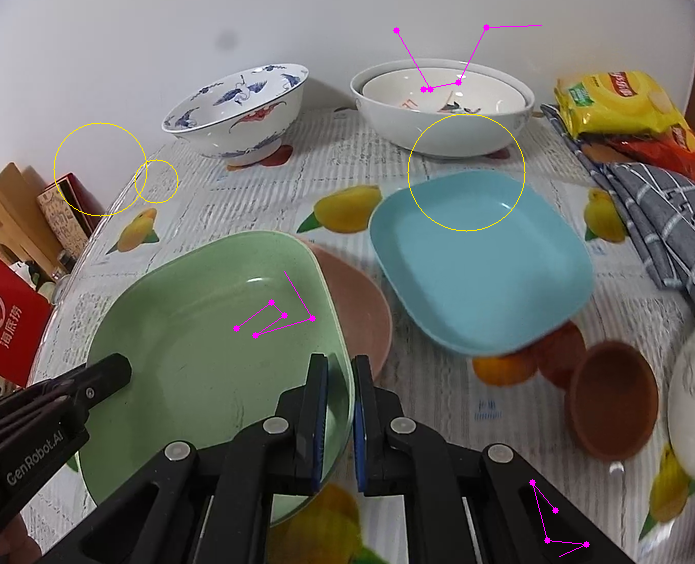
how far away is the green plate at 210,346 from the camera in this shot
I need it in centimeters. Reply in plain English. 15.4 cm from the camera.
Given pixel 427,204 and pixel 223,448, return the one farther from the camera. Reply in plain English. Pixel 427,204 is farther.
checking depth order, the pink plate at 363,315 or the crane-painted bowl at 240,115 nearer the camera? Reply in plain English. Should be the pink plate.
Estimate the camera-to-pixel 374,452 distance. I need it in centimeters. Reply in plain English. 7.0 cm or so.
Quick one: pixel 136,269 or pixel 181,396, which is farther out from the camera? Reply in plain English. It would be pixel 136,269.
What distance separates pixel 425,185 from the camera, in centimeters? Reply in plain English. Roughly 22.9 cm.
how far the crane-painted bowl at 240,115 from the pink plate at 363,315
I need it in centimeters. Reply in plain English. Around 21.5 cm.
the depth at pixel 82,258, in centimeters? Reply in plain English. Roughly 29.7 cm.
